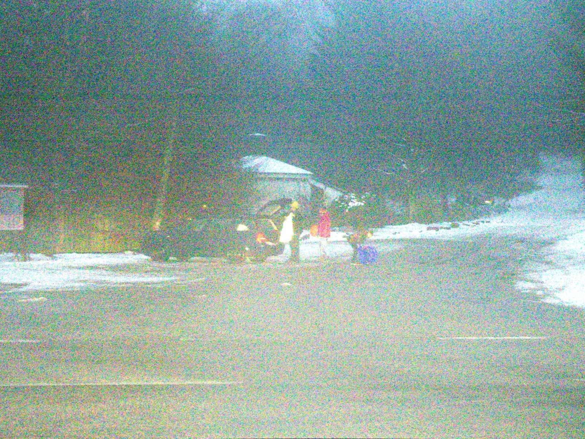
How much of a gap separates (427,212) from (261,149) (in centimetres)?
2424

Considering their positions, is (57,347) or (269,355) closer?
(269,355)

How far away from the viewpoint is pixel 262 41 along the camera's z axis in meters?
41.9

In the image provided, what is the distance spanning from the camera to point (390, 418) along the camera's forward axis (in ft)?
29.8

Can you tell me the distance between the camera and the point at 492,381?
1100 cm

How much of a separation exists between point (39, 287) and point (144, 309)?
701 centimetres

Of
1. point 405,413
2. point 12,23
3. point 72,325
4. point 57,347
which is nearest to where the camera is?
point 405,413

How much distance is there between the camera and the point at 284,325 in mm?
16302

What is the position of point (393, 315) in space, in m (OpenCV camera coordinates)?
(1.49, 1.41, 18.39)

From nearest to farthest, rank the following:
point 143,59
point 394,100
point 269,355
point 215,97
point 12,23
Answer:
point 269,355, point 12,23, point 143,59, point 215,97, point 394,100

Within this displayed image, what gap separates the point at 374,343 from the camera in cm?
1449

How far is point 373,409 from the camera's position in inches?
363

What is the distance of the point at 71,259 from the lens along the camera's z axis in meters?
35.5

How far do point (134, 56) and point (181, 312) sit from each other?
19.5m

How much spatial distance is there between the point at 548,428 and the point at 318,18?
115ft

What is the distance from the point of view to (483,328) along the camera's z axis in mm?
16462

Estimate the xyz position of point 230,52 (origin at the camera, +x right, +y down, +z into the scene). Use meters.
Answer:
(-2.05, -5.47, 41.48)

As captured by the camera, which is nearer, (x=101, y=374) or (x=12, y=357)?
(x=101, y=374)

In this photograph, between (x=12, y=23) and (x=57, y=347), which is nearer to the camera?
(x=57, y=347)

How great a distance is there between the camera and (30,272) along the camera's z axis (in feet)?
103

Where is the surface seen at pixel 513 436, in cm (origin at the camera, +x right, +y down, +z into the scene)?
(149, 145, 842)

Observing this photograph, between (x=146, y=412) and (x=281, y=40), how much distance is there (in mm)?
33748

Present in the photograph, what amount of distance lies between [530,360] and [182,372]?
3.43 m
